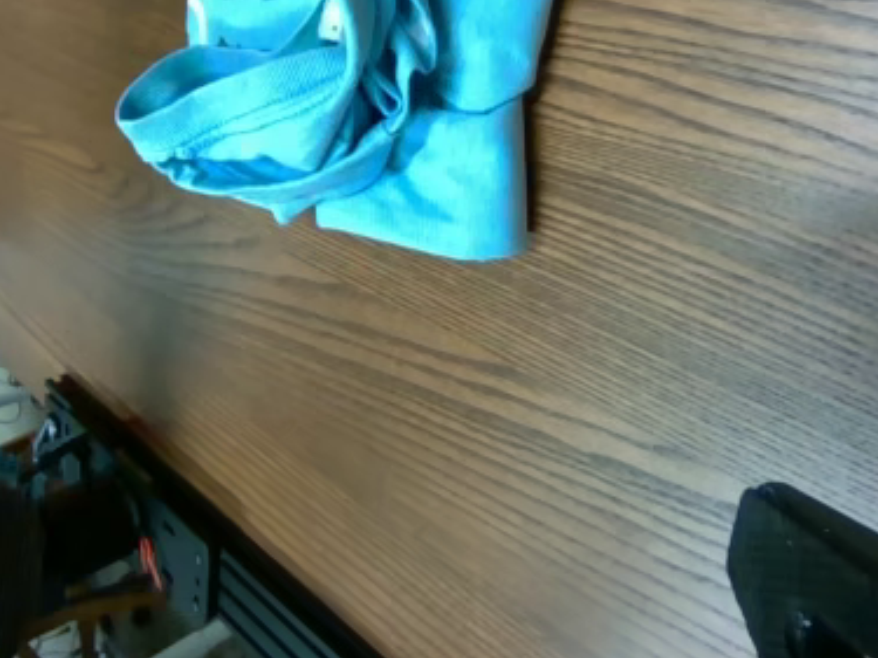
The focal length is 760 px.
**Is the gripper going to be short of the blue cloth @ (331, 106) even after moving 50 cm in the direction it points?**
no

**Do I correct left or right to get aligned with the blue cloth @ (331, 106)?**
left

